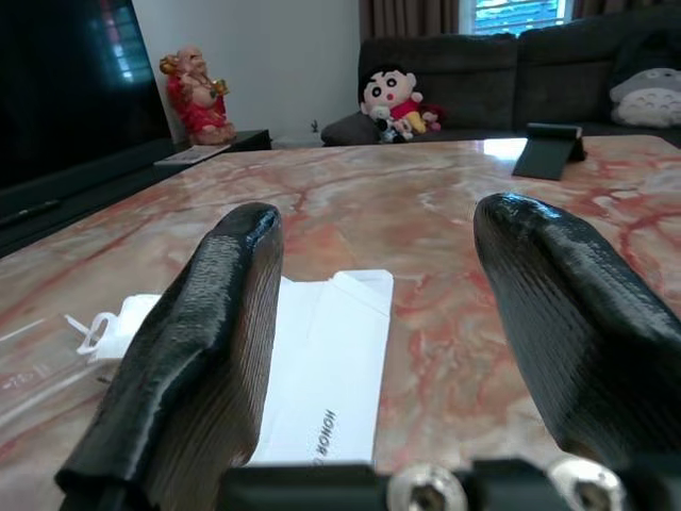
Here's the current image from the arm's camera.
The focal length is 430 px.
Pick the farther one: point x=409, y=259 or point x=600, y=290.
point x=409, y=259
How far back from the lens is point x=201, y=279?
64 millimeters
how far away is point x=530, y=245 from the camera in this shot
73 millimeters
How far back from the lens is point x=396, y=286?
373 millimeters
How far away does point x=549, y=267 sit from the point where this was shot?
67 millimeters
What's the range from the camera to point x=369, y=342?
290 millimeters
